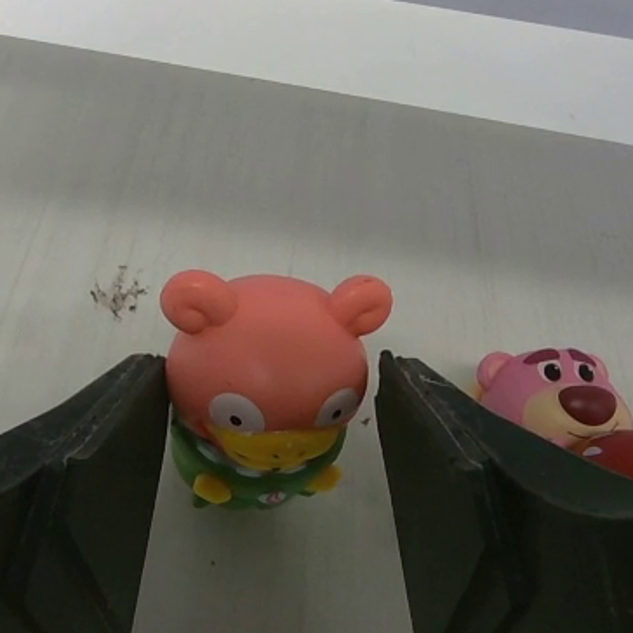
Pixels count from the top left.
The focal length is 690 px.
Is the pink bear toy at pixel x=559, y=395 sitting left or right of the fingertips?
right

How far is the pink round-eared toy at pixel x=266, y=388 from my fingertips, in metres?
0.025

